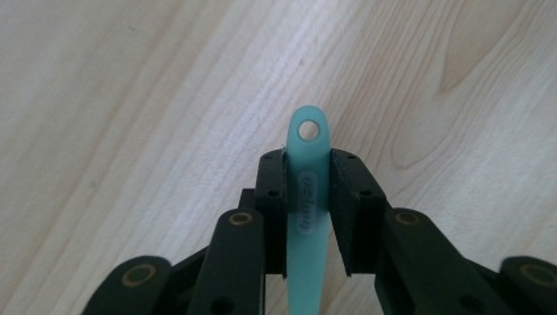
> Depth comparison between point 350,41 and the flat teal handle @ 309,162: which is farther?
That would be point 350,41.
